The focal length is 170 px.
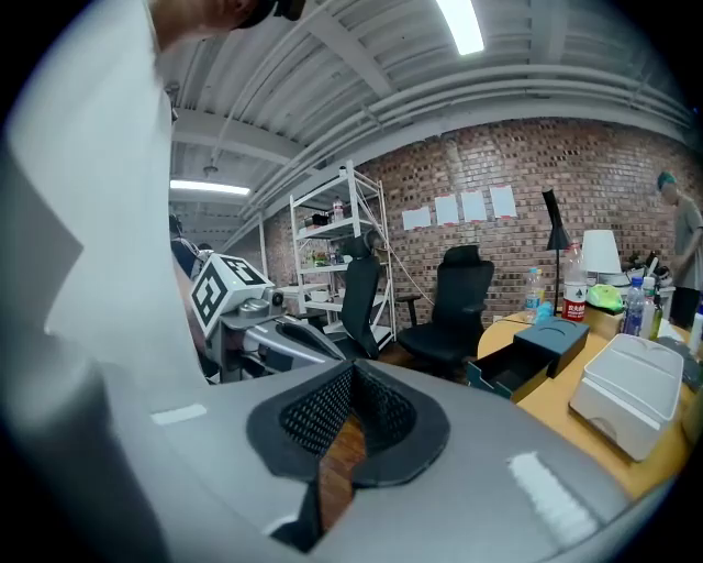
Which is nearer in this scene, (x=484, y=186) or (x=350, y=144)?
(x=484, y=186)

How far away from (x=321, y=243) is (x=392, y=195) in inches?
47.49

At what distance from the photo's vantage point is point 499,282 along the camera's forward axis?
4.004 ft

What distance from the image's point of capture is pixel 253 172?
2.306 meters

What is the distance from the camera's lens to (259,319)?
0.518 feet

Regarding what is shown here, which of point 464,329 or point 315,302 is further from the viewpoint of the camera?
point 315,302

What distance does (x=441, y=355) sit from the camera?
855mm

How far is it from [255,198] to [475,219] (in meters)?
3.330

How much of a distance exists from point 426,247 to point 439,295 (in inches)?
20.74

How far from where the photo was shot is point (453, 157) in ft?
4.071

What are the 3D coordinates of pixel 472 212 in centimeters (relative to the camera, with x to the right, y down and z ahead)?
(109.6, -62.2, 126.0)

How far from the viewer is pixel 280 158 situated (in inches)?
70.96

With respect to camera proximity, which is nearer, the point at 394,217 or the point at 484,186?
the point at 484,186

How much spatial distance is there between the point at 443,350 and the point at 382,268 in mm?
1171

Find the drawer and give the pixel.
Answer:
(502, 374)

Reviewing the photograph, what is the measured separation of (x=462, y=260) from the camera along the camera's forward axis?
1.151 metres

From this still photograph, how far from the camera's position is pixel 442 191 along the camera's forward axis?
138.5 cm

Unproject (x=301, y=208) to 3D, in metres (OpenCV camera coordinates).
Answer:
(-0.851, -1.215, 2.585)
